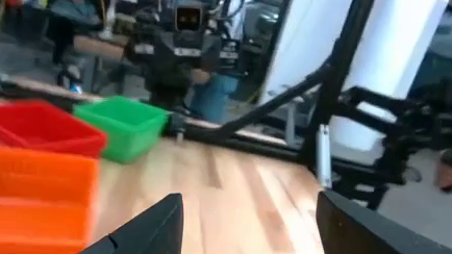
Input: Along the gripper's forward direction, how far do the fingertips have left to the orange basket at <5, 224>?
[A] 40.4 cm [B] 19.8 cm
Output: [B]
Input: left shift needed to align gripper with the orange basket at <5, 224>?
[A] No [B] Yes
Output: [B]
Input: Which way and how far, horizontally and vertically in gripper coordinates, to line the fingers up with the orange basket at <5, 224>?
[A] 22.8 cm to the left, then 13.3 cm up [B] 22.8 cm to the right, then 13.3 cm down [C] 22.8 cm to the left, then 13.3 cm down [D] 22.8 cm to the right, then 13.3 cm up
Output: [C]
